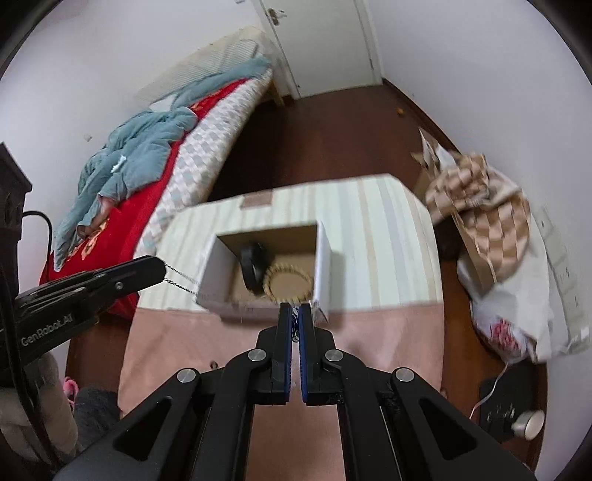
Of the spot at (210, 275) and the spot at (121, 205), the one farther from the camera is the spot at (121, 205).
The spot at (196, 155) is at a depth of 717 mm.
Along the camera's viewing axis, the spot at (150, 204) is 574 mm out.
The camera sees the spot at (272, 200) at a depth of 468 mm.
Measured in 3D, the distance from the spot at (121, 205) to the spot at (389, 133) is 1484 mm.
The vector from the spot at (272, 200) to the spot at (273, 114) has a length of 1834 mm.
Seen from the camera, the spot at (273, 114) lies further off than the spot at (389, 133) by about 652 mm.
